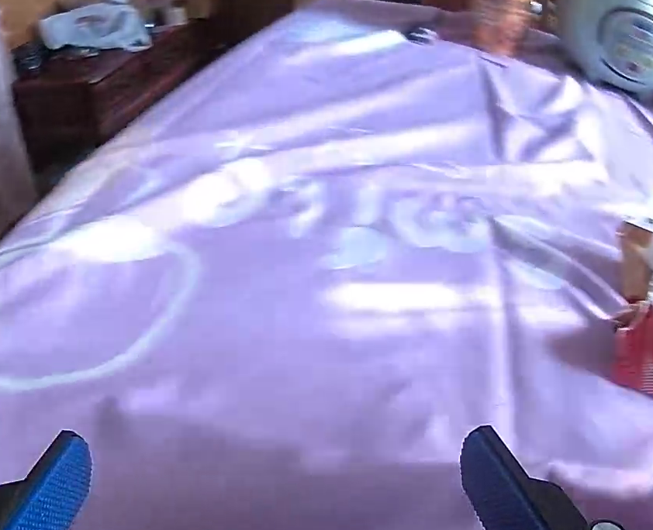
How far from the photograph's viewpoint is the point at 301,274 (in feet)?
0.80

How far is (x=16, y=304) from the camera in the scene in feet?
0.67

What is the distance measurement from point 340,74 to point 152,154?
23.5 centimetres

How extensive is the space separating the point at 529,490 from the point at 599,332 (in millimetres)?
184

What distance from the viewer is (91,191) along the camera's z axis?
0.920 feet

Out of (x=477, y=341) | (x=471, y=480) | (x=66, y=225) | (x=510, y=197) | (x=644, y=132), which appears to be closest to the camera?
(x=471, y=480)

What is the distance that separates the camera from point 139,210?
0.871ft

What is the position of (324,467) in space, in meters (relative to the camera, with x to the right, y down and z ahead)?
(0.000, 0.074, 0.165)

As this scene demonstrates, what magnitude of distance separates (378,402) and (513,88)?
444mm

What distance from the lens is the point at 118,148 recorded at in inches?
12.71

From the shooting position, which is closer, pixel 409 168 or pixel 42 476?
pixel 42 476

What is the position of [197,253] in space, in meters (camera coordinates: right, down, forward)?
(-0.069, -0.007, 0.250)

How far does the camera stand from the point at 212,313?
8.67 inches

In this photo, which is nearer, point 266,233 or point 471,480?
point 471,480

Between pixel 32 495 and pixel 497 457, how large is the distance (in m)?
0.10

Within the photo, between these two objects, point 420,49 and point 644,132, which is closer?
point 644,132

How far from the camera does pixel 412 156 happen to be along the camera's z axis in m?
0.34

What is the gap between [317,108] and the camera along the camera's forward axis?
392mm

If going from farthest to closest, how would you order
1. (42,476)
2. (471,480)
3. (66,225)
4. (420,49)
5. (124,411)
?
(420,49), (66,225), (124,411), (471,480), (42,476)

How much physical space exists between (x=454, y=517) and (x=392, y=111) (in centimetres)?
33.7

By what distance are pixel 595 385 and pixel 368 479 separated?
0.12 metres

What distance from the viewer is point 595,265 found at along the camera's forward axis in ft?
0.88

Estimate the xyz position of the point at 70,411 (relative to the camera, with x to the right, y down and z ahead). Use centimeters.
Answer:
(-10.3, 5.9, 16.7)
